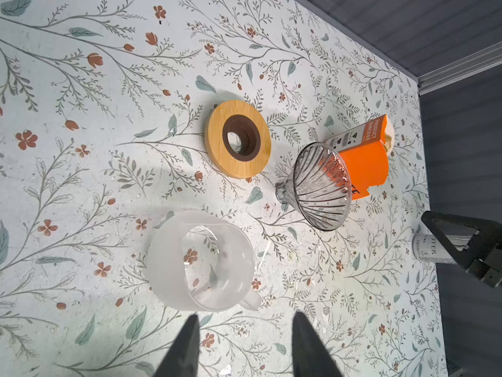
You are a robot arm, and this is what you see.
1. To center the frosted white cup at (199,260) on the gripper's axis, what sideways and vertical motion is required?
Left: 53 mm, down: 141 mm
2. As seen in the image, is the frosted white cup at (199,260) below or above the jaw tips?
Above
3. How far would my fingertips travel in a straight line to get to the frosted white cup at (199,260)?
About 239 mm
